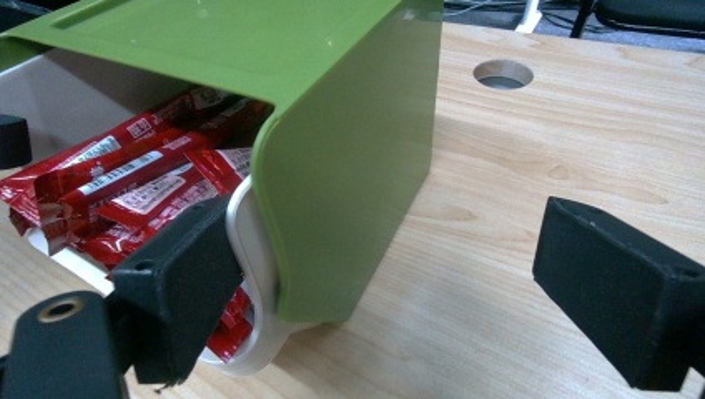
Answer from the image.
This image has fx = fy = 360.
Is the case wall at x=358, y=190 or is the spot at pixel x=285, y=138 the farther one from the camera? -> The case wall at x=358, y=190.
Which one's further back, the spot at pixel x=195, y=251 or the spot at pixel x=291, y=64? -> The spot at pixel x=291, y=64.
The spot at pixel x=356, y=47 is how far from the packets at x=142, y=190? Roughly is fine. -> About 4 inches.
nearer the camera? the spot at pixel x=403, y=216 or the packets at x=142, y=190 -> The packets at x=142, y=190.
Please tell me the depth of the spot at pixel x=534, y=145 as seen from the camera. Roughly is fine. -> About 10 inches.
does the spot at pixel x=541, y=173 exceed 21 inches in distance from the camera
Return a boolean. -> False
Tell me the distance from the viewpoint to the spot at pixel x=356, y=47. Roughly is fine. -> About 4 inches.
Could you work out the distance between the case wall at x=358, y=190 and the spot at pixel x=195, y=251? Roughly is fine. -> About 3 inches.
